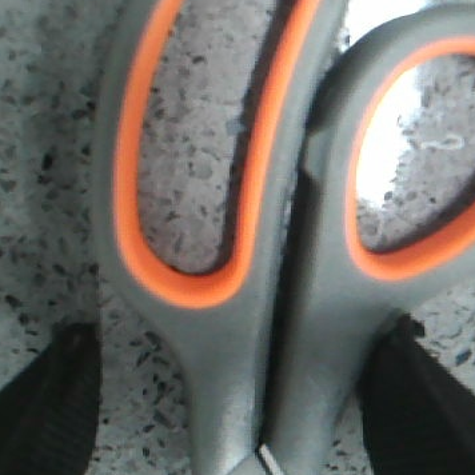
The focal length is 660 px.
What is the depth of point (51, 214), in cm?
12.3
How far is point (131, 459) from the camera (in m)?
0.13
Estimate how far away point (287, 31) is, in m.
0.11
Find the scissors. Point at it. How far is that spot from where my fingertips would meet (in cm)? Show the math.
Where the fingertips would meet: at (232, 373), depth: about 11.6 cm
Scissors: at (262, 427), depth: about 12.2 cm
Forward = object depth - fingertip depth = 12.2 - 11.6 = 0.6 cm
Right of the fingertips: about 0.5 cm
Down from the fingertips: about 1.1 cm
Distance = sqrt(forward^2 + right^2 + down^2) = sqrt(0.6^2 + 0.5^2 + 1.1^2) = 1.3 cm
